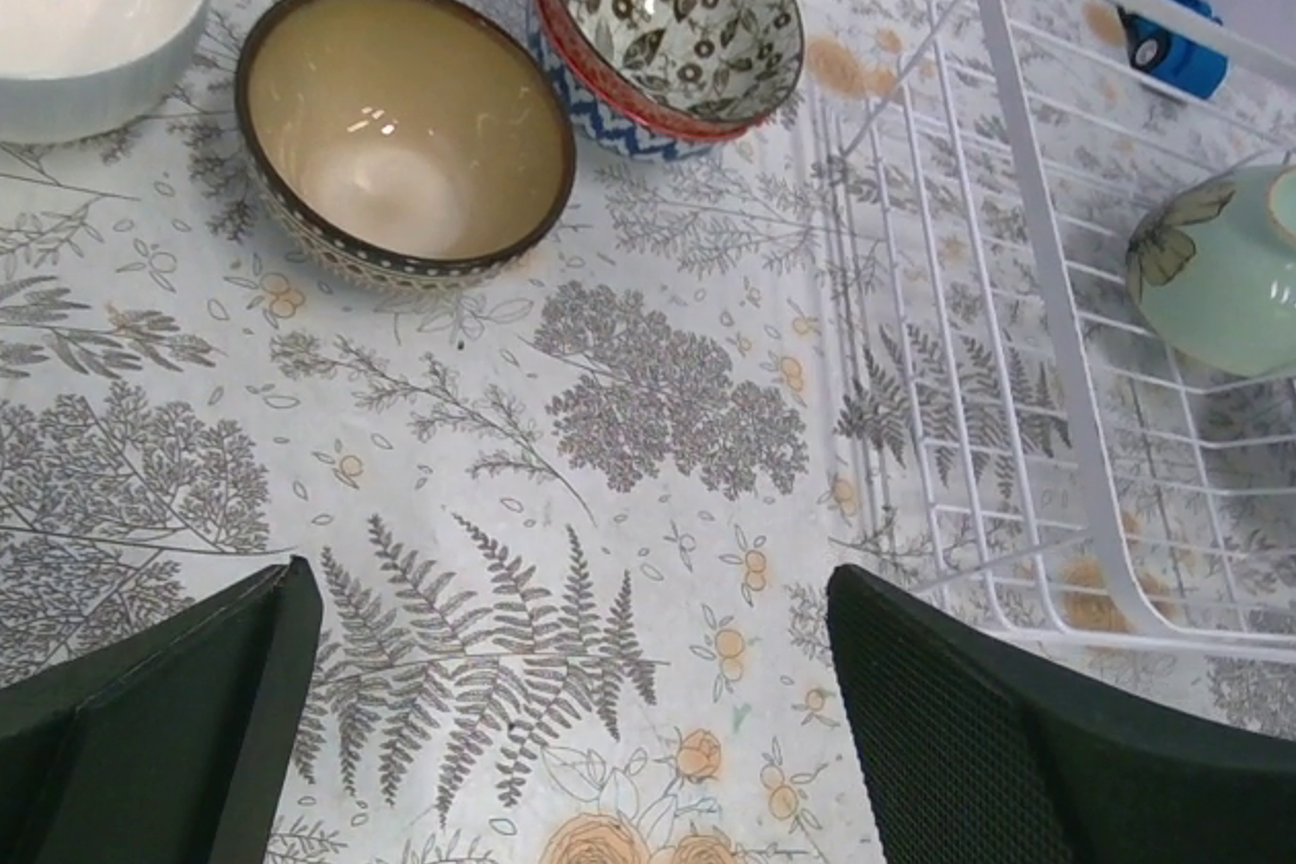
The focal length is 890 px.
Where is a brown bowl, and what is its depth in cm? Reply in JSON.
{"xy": [409, 140], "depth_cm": 34.2}
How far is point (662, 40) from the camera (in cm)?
39.5
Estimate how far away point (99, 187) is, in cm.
29.9
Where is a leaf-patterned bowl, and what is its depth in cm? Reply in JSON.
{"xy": [687, 23], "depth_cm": 39.4}
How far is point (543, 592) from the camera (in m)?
0.32
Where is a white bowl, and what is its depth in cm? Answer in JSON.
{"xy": [99, 33], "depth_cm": 30.2}
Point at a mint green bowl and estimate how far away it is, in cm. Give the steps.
Location: (1262, 253)
Edges: (1254, 167), (1264, 374)
Size in pixels = sqrt((1264 - 1254)^2 + (374 - 167)^2) = 207 px
Physical size ≈ 10.3 cm
Distance from the camera = focal length * physical size / size in pixels = 890 * 10.3 / 207 = 44.3 cm
